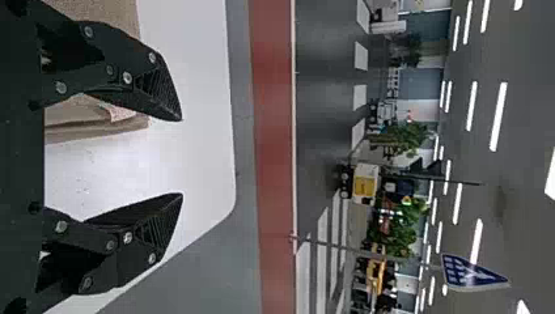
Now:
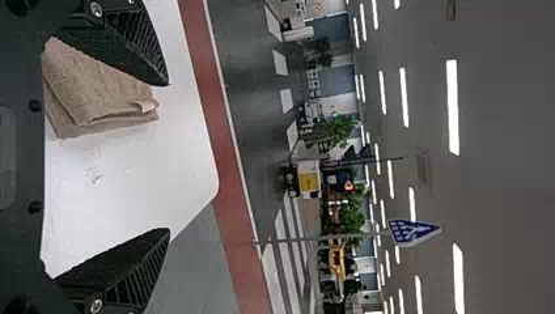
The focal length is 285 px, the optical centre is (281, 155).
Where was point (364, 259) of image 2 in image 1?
[406, 278]
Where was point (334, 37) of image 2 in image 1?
[428, 35]
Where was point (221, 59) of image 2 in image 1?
[297, 45]
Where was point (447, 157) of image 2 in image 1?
[537, 198]
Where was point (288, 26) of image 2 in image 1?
[379, 18]
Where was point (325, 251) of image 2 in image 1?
[365, 260]
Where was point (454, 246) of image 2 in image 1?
[521, 304]
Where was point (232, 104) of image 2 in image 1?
[298, 92]
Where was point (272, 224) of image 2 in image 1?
[316, 221]
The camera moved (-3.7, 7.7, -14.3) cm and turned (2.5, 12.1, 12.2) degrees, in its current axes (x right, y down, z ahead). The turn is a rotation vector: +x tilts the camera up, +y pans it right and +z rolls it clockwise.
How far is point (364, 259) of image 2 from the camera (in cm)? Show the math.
In image 1: (406, 278)
Lens distortion: small
Without the rotation = (406, 278) rotated by (-2.5, -12.1, -12.2) degrees = (364, 262)
Parallax in y = 262 − 259 = 3 px, too small to triangulate
Depth ≈ 1451.1 cm
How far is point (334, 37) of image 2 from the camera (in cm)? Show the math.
In image 1: (428, 35)
Lens distortion: small
Without the rotation = (428, 35) rotated by (-2.5, -12.1, -12.2) degrees = (333, 37)
Parallax in x = 333 − 334 = -1 px, too small to triangulate
Depth ≈ 1366.2 cm
